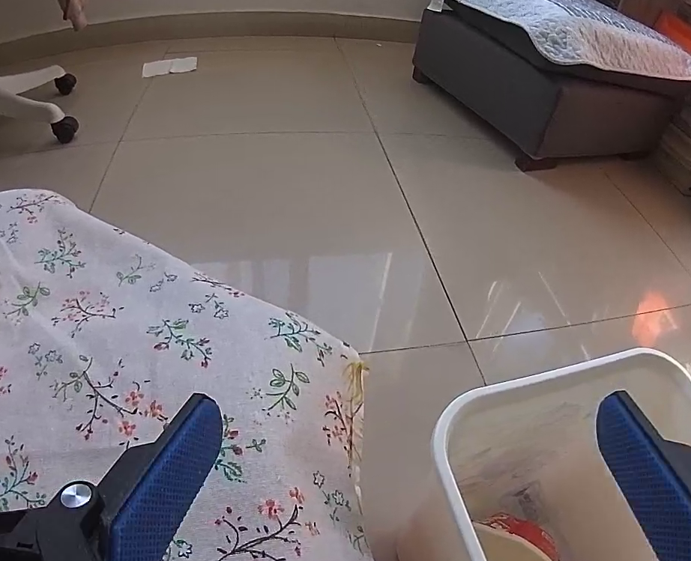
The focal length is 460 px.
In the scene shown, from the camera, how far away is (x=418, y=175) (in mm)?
909

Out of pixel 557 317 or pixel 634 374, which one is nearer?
pixel 634 374

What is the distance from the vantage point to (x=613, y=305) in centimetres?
70.0

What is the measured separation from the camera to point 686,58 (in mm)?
830

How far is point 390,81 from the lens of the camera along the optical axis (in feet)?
4.099

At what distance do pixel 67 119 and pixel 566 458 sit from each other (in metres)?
1.113

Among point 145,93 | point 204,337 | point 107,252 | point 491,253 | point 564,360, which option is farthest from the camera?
point 145,93

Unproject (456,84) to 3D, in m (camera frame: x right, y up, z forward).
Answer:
(0.277, 0.511, 1.101)

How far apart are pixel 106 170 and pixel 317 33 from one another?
1.008 meters

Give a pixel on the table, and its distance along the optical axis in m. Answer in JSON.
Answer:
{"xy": [61, 381], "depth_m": 0.238}

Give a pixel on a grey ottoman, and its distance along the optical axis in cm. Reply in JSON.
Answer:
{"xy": [555, 82], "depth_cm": 80.5}

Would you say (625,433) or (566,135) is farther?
(566,135)

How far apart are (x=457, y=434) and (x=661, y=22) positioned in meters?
1.696

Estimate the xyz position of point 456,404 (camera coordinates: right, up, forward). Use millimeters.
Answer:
(63, -72, 256)

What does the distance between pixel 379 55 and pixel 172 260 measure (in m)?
1.304

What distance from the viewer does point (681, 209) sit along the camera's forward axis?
0.972 meters

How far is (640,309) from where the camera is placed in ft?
2.285

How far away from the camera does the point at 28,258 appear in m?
0.311

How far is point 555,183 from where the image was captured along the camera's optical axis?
954 millimetres

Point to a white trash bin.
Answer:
(450, 441)
